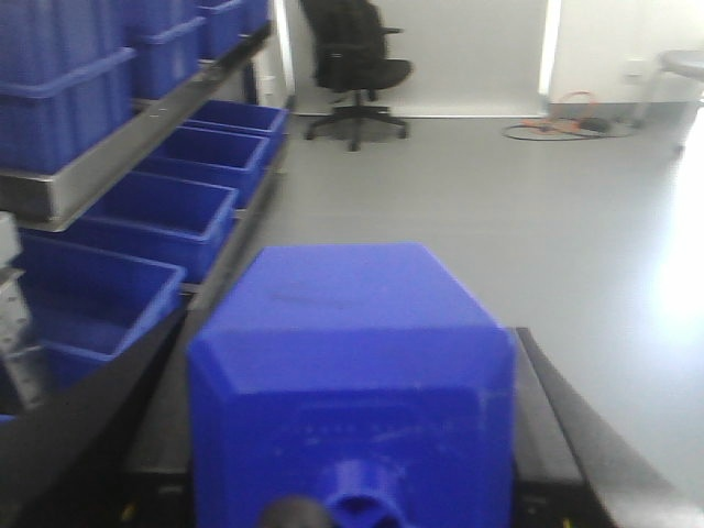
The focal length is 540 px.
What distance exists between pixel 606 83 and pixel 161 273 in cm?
297.1

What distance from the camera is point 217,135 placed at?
2200 millimetres

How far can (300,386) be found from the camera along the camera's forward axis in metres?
0.070

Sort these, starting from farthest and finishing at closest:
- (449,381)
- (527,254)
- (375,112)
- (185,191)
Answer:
(375,112)
(527,254)
(185,191)
(449,381)

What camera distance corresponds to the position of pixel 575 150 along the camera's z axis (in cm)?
292.1

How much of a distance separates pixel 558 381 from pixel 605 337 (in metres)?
1.700

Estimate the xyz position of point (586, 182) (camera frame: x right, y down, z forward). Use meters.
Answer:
(1.157, -0.265, 2.571)

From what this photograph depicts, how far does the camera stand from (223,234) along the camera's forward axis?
1736 mm

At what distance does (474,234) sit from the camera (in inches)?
86.29

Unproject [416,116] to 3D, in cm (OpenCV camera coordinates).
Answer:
(49.9, -80.8, 358.8)

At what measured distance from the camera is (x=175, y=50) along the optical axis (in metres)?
1.433

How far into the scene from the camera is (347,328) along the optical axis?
79 mm

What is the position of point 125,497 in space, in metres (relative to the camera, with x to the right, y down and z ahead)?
(-0.032, 0.038, 0.080)

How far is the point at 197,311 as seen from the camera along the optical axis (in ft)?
0.389

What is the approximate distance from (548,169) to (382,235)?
3.441 feet

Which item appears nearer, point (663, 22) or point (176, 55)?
point (176, 55)

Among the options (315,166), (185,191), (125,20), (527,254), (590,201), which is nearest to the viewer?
(125,20)

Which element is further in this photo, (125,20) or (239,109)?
(239,109)

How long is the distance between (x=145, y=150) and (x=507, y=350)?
130.7 cm

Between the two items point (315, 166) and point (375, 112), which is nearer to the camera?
point (315, 166)

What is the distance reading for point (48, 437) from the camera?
74mm

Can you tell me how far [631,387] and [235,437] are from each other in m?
1.616

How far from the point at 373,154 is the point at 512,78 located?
1.072 metres
